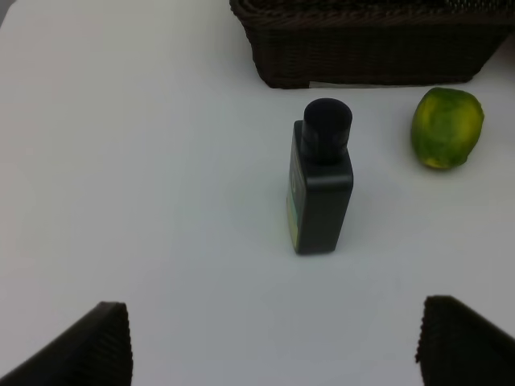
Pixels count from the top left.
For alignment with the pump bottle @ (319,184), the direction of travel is right.
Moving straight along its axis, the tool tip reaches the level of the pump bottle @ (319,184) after 20.8cm.
